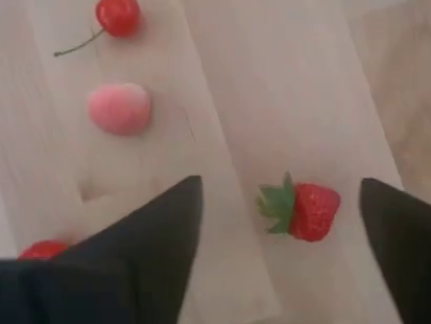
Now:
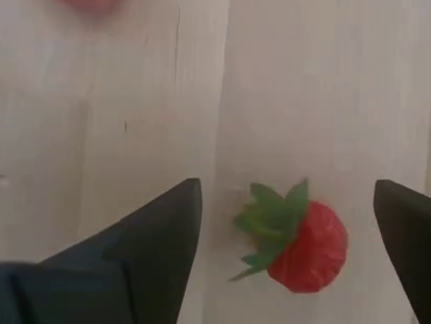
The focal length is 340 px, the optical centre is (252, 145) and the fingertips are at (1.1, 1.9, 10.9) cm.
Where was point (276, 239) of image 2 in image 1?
[284, 214]
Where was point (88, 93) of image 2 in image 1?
[154, 173]
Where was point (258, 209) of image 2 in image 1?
[268, 201]
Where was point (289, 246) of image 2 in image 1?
[294, 214]
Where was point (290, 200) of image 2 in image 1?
[286, 188]
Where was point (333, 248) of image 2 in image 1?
[319, 208]
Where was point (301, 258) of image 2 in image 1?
[302, 220]
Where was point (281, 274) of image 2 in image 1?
[297, 233]
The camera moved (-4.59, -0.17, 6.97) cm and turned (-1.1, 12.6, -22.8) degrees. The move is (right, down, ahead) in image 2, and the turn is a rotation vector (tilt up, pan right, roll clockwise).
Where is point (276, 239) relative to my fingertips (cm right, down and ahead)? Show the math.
Same point in image 1: (284, 214)
Lens distortion: small
Without the rotation = (284, 214) rotated by (1.1, -12.6, 22.8) degrees = (183, 200)
Shift in x = 183 - 276 = -93 px
Pixels from centre = 183 - 252 = -69 px
Depth = (focal length * move right - pixels from centre * move ahead) / shift = (340 * (-4.59) - (-69) * 6.97) / (-93) = (-1560.6 - (-480.93)) / (-93) = -1079.67 / (-93) = 11.6 cm
Right of the camera = (x - centre x) * depth / focal length = (276 - 252) * 11.6 / 340 = 0.8 cm
Down from the camera = (y - centre y) * depth / focal length = (239 - 145) * 11.6 / 340 = 3.2 cm
Offset = (right, down, depth) - fingertips = (0.8, 3.2, 11.6) - (1.1, 1.9, 10.9) = (-0.3, 1.3, 0.7) cm
Between the fingers? maybe
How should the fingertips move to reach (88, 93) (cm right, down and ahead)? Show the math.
Same point in image 1: (154, 173)
Lens distortion: small
Without the rotation = (154, 173) rotated by (1.1, -12.6, 22.8) degrees = (66, 109)
Shift in x = 66 - 88 = -22 px
Pixels from centre = 66 - 252 = -186 px
Depth = (focal length * move right - pixels from centre * move ahead) / shift = (340 * (-4.59) - (-186) * 6.97) / (-22) = (-1560.6 - (-1296.42)) / (-22) = -264.18 / (-22) = 12.0 cm
Right of the camera = (x - centre x) * depth / focal length = (88 - 252) * 12.0 / 340 = -5.8 cm
Down from the camera = (y - centre y) * depth / focal length = (93 - 145) * 12.0 / 340 = -1.8 cm
Offset = (right, down, depth) - fingertips = (-5.8, -1.8, 12.0) - (1.1, 1.9, 10.9) = (-6.9, -3.7, 1.1) cm
Between the fingers? no
